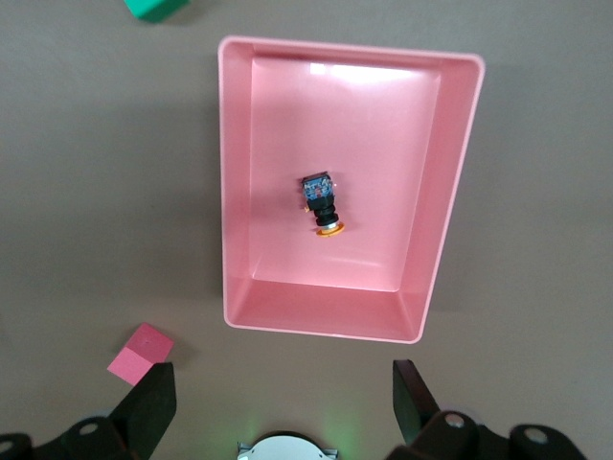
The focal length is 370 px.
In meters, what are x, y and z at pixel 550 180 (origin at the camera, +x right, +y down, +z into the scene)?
(0.302, -0.064, 0.460)

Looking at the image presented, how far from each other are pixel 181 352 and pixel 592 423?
0.69 m

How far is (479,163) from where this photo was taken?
45.8 centimetres

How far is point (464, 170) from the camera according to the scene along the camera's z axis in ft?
1.52

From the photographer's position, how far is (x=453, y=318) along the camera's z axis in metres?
0.55

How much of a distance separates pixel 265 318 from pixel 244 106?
25.8cm

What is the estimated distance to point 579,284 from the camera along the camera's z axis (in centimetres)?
51.4

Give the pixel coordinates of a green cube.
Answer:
(156, 9)

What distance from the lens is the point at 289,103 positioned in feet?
1.46

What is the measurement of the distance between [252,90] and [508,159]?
32.3 cm

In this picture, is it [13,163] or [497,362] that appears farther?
[497,362]

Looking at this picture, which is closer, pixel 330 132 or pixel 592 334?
pixel 330 132

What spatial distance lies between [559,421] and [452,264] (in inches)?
14.43

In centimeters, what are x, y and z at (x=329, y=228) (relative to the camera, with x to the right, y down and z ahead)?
(2.5, -0.4, 47.2)

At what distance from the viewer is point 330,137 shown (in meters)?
0.46

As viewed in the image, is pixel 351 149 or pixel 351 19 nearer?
pixel 351 19

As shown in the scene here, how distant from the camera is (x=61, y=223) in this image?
1.726ft

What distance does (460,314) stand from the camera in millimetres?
546
